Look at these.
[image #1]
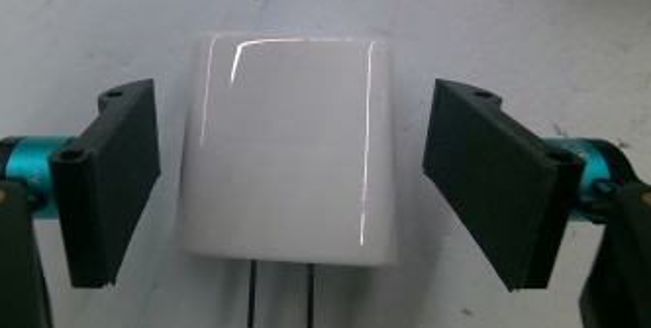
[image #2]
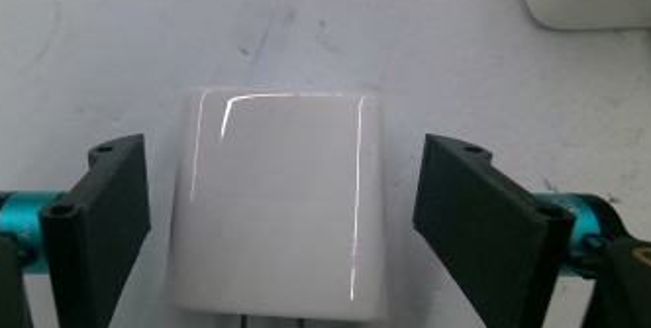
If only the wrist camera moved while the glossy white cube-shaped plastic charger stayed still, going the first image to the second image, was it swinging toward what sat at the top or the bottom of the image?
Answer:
the top
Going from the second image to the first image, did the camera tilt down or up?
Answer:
down
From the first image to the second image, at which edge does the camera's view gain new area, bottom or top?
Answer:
top
